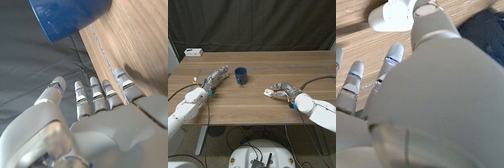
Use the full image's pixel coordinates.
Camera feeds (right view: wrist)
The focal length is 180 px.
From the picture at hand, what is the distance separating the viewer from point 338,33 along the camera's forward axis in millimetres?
177

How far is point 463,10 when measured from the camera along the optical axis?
1.008 feet

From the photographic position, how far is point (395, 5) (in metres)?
0.161

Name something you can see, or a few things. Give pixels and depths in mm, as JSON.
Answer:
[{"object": "case", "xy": [397, 5], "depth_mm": 162}, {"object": "mug", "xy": [501, 39], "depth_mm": 341}]

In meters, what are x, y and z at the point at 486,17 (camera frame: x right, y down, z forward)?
(0.099, -0.100, 0.345)

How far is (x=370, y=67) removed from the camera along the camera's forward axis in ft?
0.999

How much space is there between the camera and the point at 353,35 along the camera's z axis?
0.196m

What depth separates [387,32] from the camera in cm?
23.4

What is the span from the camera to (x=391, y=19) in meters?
0.168

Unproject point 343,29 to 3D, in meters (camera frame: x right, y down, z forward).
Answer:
(-0.077, -0.053, 0.176)

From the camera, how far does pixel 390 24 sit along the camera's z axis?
173mm
